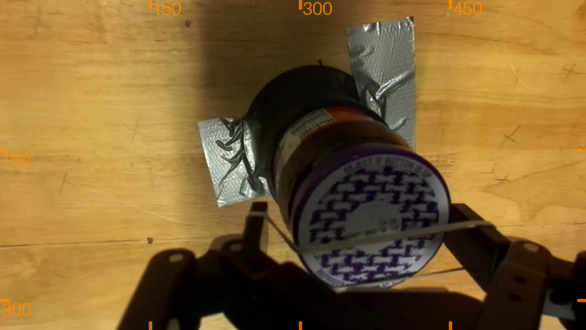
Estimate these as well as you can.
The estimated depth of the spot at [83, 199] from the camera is 0.251 m.
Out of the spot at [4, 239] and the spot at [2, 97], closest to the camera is the spot at [2, 97].
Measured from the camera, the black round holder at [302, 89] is 0.224 m away.
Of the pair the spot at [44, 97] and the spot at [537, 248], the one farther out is the spot at [44, 97].
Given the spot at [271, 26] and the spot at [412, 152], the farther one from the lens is the spot at [271, 26].
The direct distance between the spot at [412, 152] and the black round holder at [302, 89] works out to 0.118 m.
